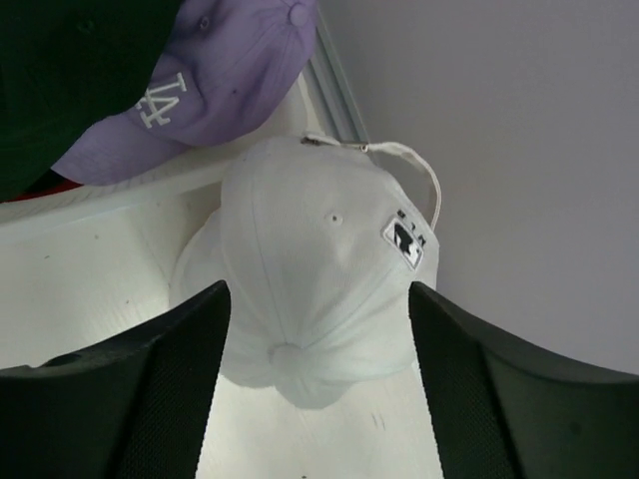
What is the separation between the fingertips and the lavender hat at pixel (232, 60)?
0.194 m.
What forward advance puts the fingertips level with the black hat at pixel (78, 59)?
Approximately 0.123 m.
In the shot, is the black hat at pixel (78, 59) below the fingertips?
No.
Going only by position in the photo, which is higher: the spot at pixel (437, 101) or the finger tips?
In the photo, the spot at pixel (437, 101) appears higher than the finger tips.
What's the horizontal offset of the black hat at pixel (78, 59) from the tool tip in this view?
Looks like 0.129 m left.
